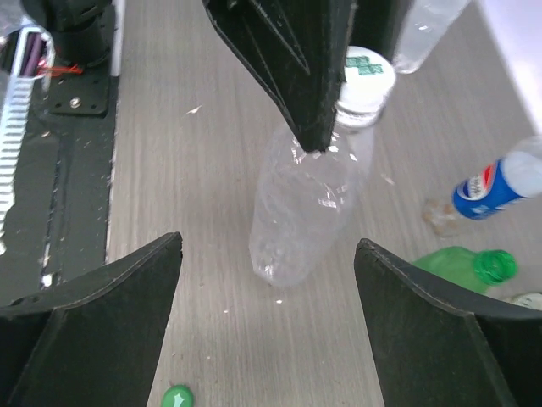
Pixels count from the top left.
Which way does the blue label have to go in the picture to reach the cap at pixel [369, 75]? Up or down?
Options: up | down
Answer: up
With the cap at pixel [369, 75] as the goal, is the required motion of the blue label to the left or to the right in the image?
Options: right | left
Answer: left
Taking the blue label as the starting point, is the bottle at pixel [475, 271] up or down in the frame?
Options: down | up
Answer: down
